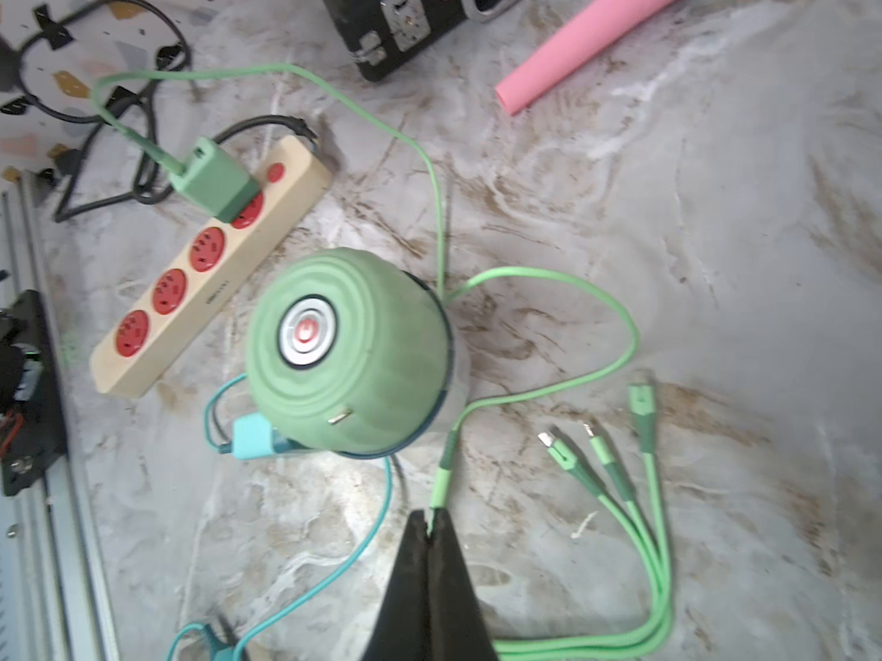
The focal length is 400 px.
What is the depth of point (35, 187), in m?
0.52
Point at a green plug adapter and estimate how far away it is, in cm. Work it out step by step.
Location: (215, 182)
Edges: (197, 205), (234, 158)
Size in pixels = √((234 - 197)² + (205 - 158)²) = 60 px
Physical size ≈ 4.2 cm
Distance from the camera = focal length · physical size / size in pixels = 400 · 4.2 / 60 = 28.0 cm
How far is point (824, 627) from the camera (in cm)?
16.4
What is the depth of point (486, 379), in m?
0.24
